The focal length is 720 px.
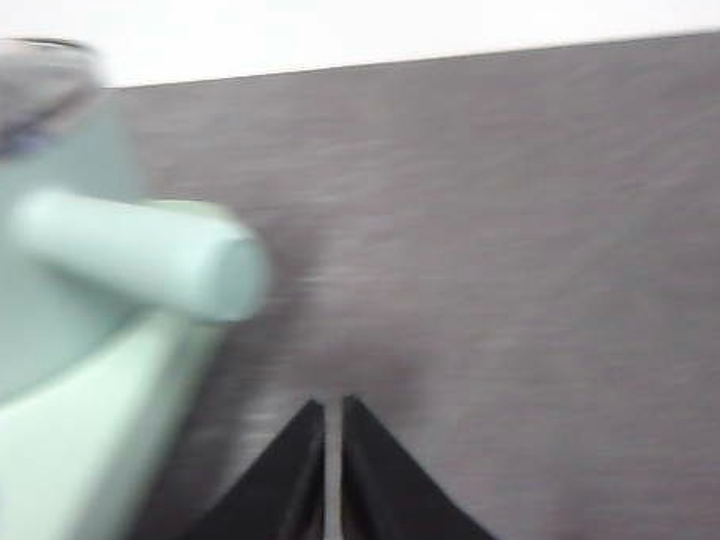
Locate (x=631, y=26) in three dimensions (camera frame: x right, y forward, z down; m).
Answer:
(0.243, 0.654, -0.219)

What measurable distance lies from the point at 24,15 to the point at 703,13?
2.169 ft

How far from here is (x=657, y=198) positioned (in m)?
0.418

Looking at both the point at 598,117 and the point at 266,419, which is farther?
the point at 598,117

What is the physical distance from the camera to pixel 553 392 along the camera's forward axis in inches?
11.82

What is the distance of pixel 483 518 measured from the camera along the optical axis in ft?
0.836

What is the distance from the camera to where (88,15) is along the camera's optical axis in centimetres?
72.9

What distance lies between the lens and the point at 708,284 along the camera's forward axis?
34.7 cm

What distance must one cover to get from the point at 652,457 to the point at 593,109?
33.5 centimetres

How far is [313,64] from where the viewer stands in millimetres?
720

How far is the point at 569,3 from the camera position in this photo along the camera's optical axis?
25.64 inches

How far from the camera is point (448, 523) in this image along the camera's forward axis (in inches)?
3.27

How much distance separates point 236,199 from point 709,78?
0.368 m

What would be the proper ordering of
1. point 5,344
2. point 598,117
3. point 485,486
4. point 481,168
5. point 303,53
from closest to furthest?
point 5,344, point 485,486, point 481,168, point 598,117, point 303,53

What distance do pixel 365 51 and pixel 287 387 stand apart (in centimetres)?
46.8

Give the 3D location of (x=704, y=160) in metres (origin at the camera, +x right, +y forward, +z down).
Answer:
(0.210, 0.447, -0.067)

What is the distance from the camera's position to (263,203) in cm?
48.1

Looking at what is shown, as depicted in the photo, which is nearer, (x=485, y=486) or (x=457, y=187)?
(x=485, y=486)

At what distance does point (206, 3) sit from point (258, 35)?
0.196 feet

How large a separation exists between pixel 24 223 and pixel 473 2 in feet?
1.754

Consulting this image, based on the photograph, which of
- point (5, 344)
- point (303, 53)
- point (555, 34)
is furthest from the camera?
point (303, 53)

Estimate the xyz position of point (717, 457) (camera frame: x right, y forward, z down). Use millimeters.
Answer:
(127, 264, 67)

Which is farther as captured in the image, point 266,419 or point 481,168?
point 481,168
